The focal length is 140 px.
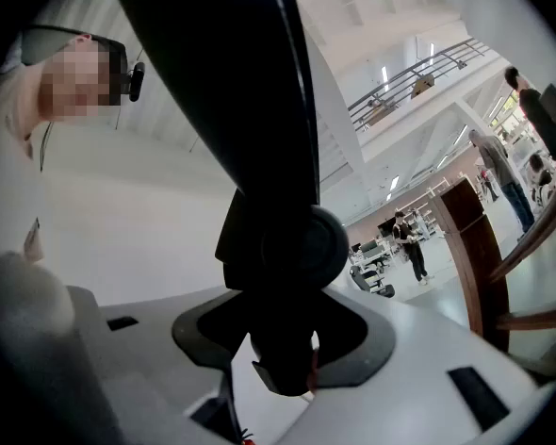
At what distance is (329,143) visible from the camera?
5.494 feet

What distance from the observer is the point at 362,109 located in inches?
67.85

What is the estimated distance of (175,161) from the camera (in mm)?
1035

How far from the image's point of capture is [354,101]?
1581mm

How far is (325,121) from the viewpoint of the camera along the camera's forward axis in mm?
1277

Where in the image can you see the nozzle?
[269,164]
